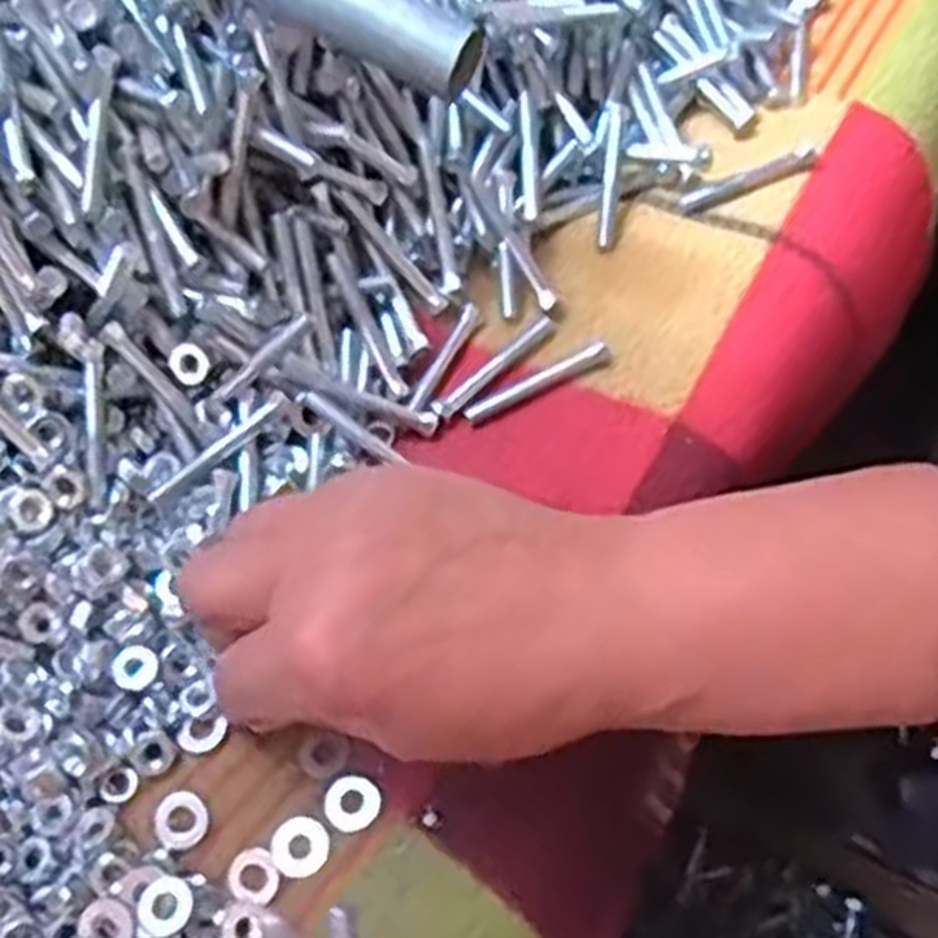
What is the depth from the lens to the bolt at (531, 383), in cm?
40.4
